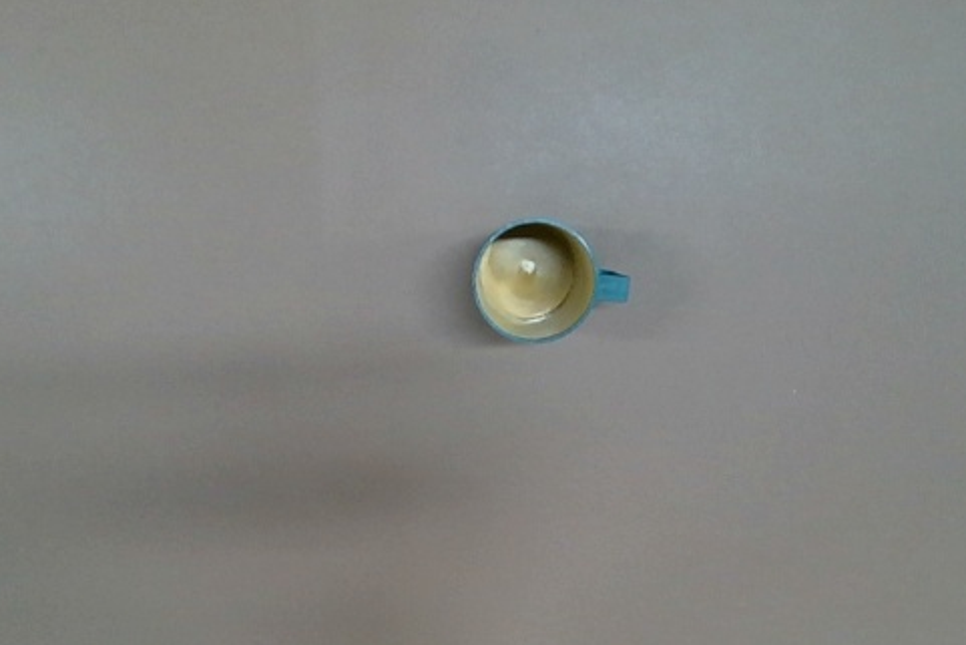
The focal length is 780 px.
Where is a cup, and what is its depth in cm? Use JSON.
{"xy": [541, 280], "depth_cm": 60.1}
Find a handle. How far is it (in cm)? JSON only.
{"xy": [613, 286], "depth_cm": 53.5}
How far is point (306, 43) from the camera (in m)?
0.572
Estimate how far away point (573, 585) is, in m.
0.663
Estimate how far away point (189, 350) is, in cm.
62.9
